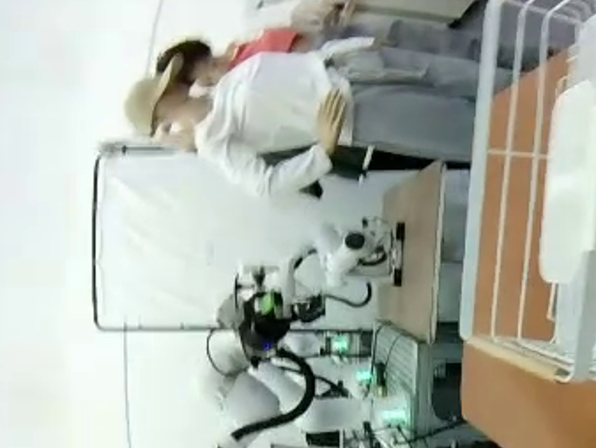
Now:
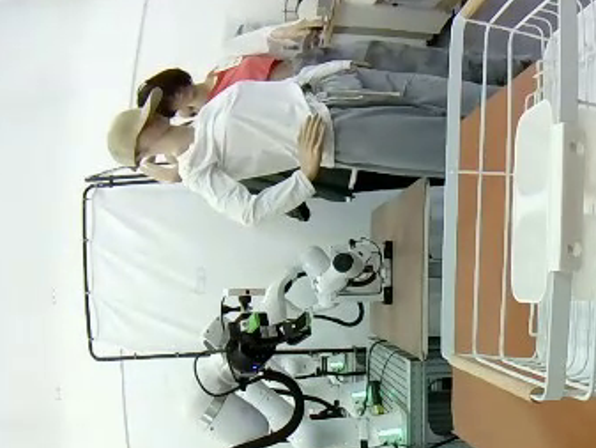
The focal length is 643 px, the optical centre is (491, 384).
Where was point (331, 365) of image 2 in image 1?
[335, 346]
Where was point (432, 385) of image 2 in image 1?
[437, 369]
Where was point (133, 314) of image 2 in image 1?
[140, 285]
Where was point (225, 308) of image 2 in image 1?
[239, 286]
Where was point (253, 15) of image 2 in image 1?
out of view
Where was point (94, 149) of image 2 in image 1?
[111, 115]
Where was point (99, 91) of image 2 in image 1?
[117, 59]
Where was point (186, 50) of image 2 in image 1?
[205, 22]
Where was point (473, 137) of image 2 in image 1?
[503, 116]
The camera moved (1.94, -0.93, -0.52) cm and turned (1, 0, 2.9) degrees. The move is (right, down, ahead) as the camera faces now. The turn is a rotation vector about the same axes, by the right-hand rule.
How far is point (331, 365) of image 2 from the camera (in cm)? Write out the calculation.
Same point in image 1: (335, 346)
Lens distortion: small
With the camera's turn undone = (335, 346) rotated by (-1, 0, -2.9) degrees = (334, 365)
Disparity in x = 334 - 331 = 3 px, too small to triangulate
Depth by eye ≈ 366.5 cm
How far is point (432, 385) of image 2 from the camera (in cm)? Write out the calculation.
Same point in image 1: (437, 369)
Lens distortion: small
With the camera's turn undone = (437, 369) rotated by (-1, 0, -2.9) degrees = (437, 383)
Disparity in x = 437 - 432 = 5 px, too small to triangulate
Depth by eye ≈ 220.5 cm
